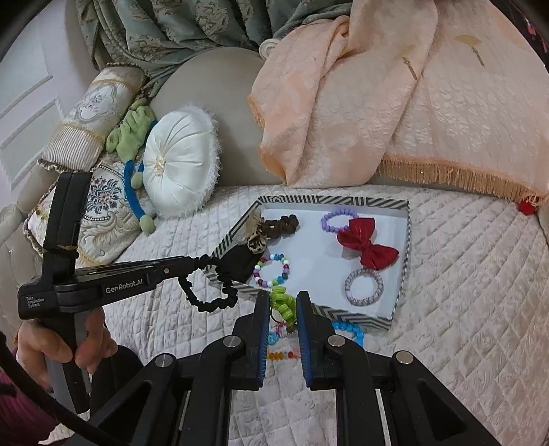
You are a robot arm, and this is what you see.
how far away is the spot at pixel [188, 171] from the camera in this shot
A rough figure will do.
60 cm.
How much larger is the depth of the spot at pixel [205, 82] than that of the spot at pixel [198, 342]? A rough figure will do.
Close to 31 cm.
If I'm looking through this camera, how far away is the spot at pixel [218, 204]? A rough figure will do.
Depth: 66 cm.
